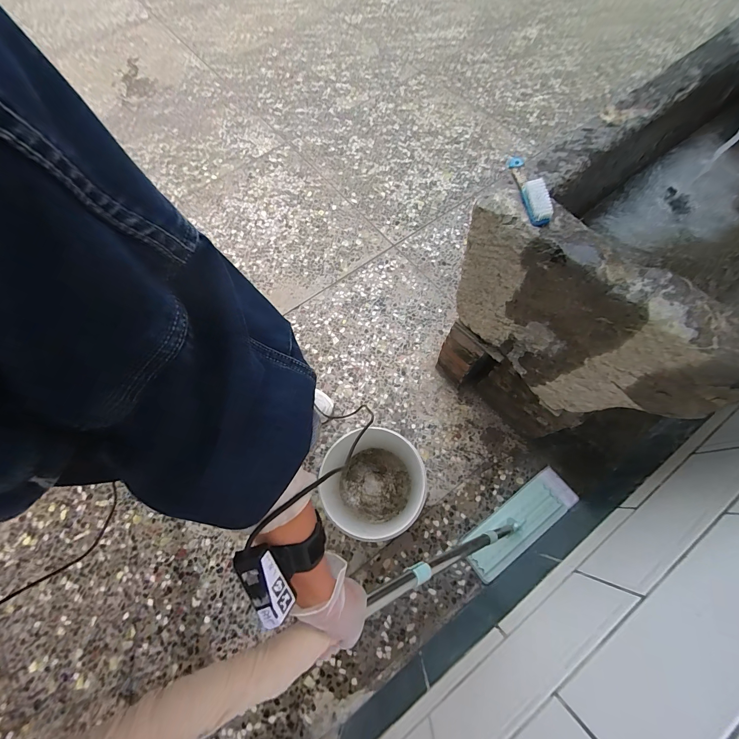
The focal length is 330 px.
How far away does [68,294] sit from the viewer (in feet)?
0.425

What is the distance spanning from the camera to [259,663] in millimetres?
298

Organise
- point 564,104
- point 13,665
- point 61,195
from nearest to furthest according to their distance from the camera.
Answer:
point 61,195
point 13,665
point 564,104

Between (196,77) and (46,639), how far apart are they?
2.802 meters

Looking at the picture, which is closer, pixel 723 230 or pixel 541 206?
pixel 541 206

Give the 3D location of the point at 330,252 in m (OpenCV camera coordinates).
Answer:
(-0.169, -0.510, 1.437)

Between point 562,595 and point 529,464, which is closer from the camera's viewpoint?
point 562,595

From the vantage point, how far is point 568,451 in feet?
3.473

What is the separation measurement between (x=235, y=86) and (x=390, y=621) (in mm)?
2753

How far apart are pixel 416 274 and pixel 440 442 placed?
69.9 centimetres

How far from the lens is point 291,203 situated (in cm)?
156.5

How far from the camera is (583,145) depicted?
60.6 cm

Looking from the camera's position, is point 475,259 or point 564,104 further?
point 564,104

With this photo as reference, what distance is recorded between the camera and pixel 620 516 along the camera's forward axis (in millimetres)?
744

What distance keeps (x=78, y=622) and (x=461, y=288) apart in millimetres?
1459

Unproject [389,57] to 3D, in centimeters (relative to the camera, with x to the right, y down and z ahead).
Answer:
(12.4, -196.4, 206.6)

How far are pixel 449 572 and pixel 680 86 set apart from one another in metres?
1.243

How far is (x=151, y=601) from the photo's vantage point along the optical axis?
0.984 metres

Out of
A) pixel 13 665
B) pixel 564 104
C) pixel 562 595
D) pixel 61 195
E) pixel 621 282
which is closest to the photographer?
pixel 61 195

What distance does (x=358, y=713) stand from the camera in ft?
2.746

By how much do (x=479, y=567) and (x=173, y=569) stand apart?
92.0 centimetres

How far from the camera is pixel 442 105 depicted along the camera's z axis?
72.55 inches

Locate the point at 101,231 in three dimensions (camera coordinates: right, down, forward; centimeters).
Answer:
(-10.4, -5.4, 12.7)
